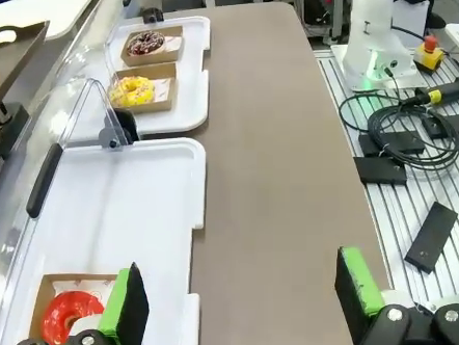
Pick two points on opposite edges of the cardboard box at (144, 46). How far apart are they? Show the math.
Physical size: about 14.6 cm
Edge pixels: (122, 49), (182, 43)
Apparent size = sqrt((182 - 122)^2 + (49 - 43)^2) = 60 px
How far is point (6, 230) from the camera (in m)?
0.34
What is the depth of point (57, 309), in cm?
42.3
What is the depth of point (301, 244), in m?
0.49
